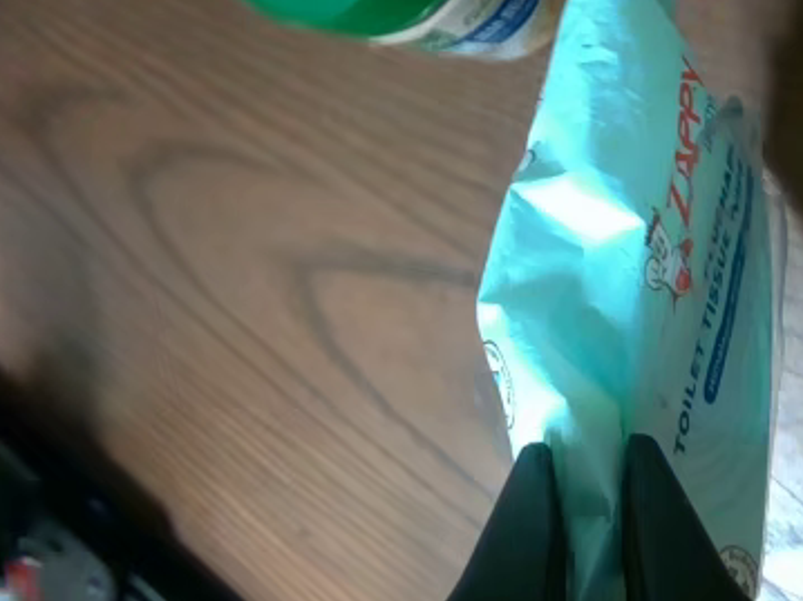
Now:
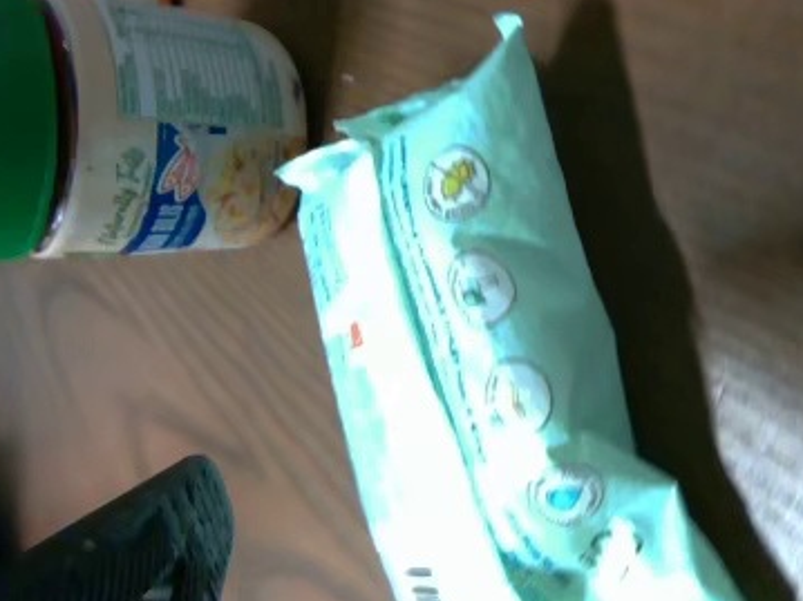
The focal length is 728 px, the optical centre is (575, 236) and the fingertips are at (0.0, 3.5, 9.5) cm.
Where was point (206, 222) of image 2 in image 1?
[533, 13]
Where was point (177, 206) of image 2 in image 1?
out of view
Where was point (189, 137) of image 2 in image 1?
out of view
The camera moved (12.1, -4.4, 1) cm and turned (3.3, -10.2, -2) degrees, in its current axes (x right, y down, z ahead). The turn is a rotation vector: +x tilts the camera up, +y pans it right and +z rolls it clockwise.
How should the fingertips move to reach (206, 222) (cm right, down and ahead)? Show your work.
Match in image 1: (533, 13)
Lens distortion: small
With the camera's turn undone = (533, 13) rotated by (-3.3, 10.2, 2) degrees = (670, 58)
Parallax in x = 670 − 206 = 464 px
Pixels from centre = 670 − 575 = 95 px
Depth = (focal length × move right − pixels from centre × move ahead) ÷ parallax = (728 × 12.1 − 95 × 1) ÷ 464 = (8808.8 − 95) ÷ 464 = 8713.8 ÷ 464 = 18.8 cm
Right of the camera = (x − centre x) × depth ÷ focal length = (206 − 575) × 18.8 ÷ 728 = -9.5 cm
Down from the camera = (y − centre y) × depth ÷ focal length = (222 − 236) × 18.8 ÷ 728 = -0.4 cm
Offset = (right, down, depth) − fingertips = (-9.5, -0.4, 18.8) − (0.0, 3.5, 9.5) = (-9.5, -3.9, 9.3) cm
Is that point where the fingertips would close? no
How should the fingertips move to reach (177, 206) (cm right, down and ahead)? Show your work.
Match in image 1: out of view, so can't triangulate
Estimated depth ≈ 17.8 cm
Right of the camera = (x − centre x) × depth ÷ focal length = (177 − 575) × 17.8 ÷ 728 = -9.7 cm
Down from the camera = (y − centre y) × depth ÷ focal length = (206 − 236) × 17.8 ÷ 728 = -0.7 cm
Offset = (right, down, depth) − fingertips = (-9.7, -0.7, 17.8) − (0.0, 3.5, 9.5) = (-9.7, -4.2, 8.3) cm
Is that point where the fingertips would close? no
